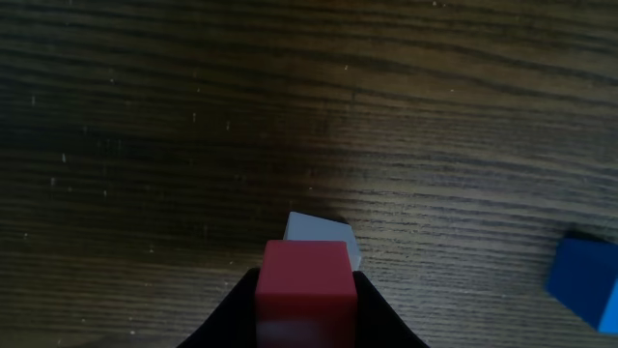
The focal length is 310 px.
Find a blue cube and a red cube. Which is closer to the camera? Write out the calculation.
Blue cube: at (588, 281), depth ≈ 12.0 cm
Red cube: at (306, 284), depth ≈ 8.1 cm
Compare the depths: 8.1 < 12.0
Closer: red cube
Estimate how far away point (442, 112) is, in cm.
12.1
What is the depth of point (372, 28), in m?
0.11
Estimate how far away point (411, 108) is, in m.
0.12
